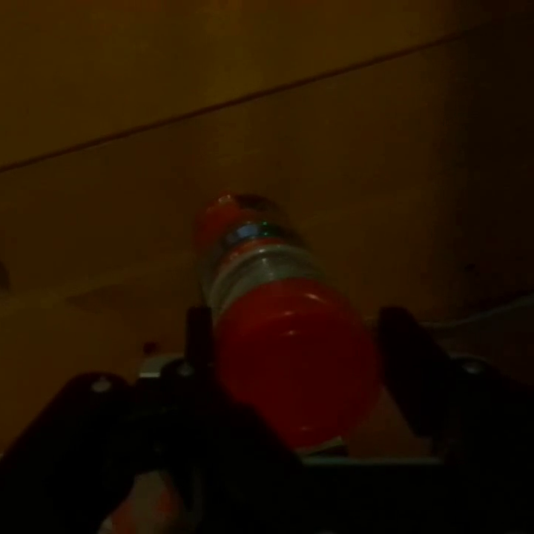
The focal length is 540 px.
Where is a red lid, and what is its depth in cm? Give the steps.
Location: (299, 366)
Endpoints: (246, 293), (352, 427)
Apparent span = sqrt((352 - 246)^2 + (427 - 293)^2) = 171 px
Actual span: about 5.3 cm
Depth = focal length * actual span / apparent span = 540 * 5.3 / 171 = 16.7 cm
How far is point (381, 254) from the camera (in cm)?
32.4
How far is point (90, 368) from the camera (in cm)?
34.1
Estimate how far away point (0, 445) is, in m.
0.357
